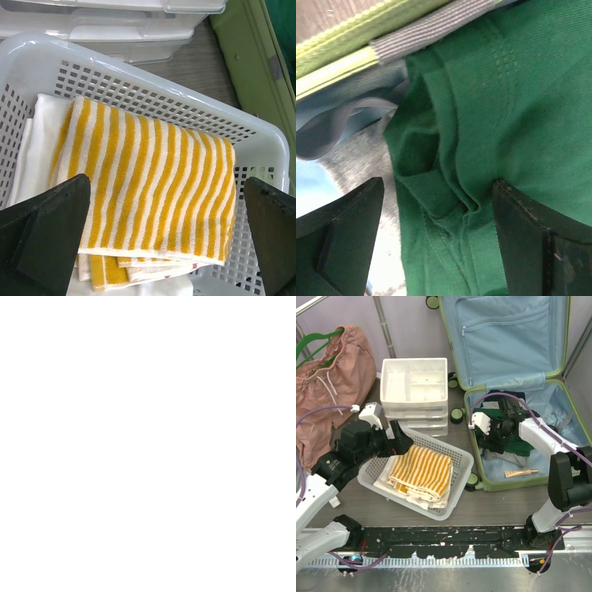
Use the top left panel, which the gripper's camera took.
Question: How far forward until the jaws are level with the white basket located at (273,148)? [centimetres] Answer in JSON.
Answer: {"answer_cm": 14.6}

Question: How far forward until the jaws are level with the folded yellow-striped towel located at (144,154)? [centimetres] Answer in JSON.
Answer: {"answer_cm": 8.9}

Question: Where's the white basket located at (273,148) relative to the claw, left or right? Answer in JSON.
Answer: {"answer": "right"}

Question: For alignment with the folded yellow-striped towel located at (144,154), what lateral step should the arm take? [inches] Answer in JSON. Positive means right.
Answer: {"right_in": -1.0}

